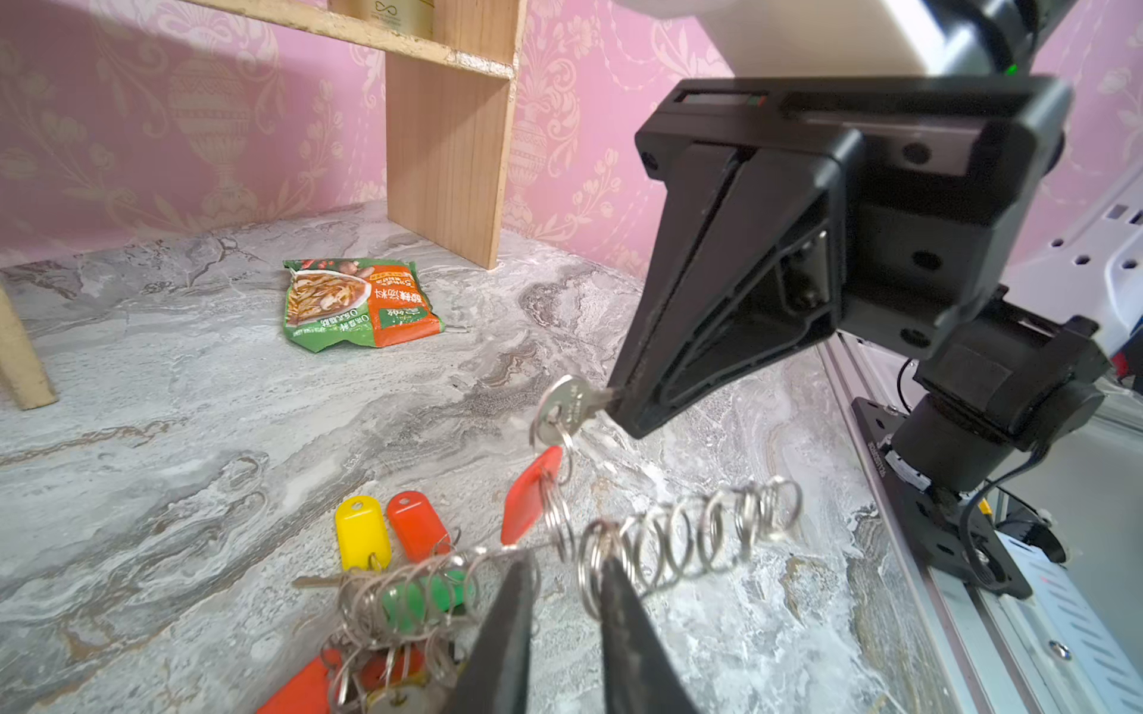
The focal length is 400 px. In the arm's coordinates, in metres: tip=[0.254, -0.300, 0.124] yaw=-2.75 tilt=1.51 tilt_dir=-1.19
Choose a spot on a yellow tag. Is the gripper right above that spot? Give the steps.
Yellow tag: at (363, 539)
Going straight down, the gripper lands: below the picture
Error right in the picture ≈ -0.080 m
Error up in the picture ≈ 0.076 m
Picture right, in the arm's axes = (cos(yaw), sin(yaw)) = (cos(-2.75), sin(-2.75)) = (-0.924, -0.382)
Picture up, in the arm's axes = (-sin(yaw), cos(yaw)) = (0.382, -0.924)
Move = error right · picture right + error up · picture up = -0.080 · (-0.924, -0.382) + 0.076 · (0.382, -0.924) = (0.103, -0.040) m
Goal = tip + move = (0.254, -0.300) + (0.103, -0.040) = (0.357, -0.340) m
Distance to move = √(0.103² + (-0.040)²) = 0.110 m
Lined up (within 0.02 m)? 0.110 ≥ 0.02, so no
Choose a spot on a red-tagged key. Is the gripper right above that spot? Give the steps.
Red-tagged key: at (418, 526)
Going straight down, the gripper lands: below the picture
Error right in the picture ≈ -0.055 m
Error up in the picture ≈ 0.087 m
Picture right, in the arm's axes = (cos(yaw), sin(yaw)) = (cos(-2.75), sin(-2.75)) = (-0.924, -0.382)
Picture up, in the arm's axes = (-sin(yaw), cos(yaw)) = (0.382, -0.924)
Move = error right · picture right + error up · picture up = -0.055 · (-0.924, -0.382) + 0.087 · (0.382, -0.924) = (0.084, -0.059) m
Goal = tip + move = (0.254, -0.300) + (0.084, -0.059) = (0.338, -0.359) m
Distance to move = √(0.084² + (-0.059)²) = 0.103 m
Lined up (within 0.02 m)? 0.103 ≥ 0.02, so no
